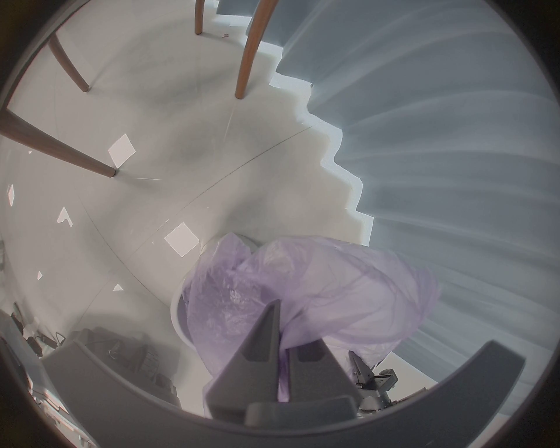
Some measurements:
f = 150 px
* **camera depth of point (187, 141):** 33.3 centimeters.
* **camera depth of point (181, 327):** 17.8 centimeters.
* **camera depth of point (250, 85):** 35.7 centimeters.
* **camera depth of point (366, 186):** 52.2 centimeters.
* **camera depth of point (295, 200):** 47.9 centimeters.
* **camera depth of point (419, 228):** 41.1 centimeters.
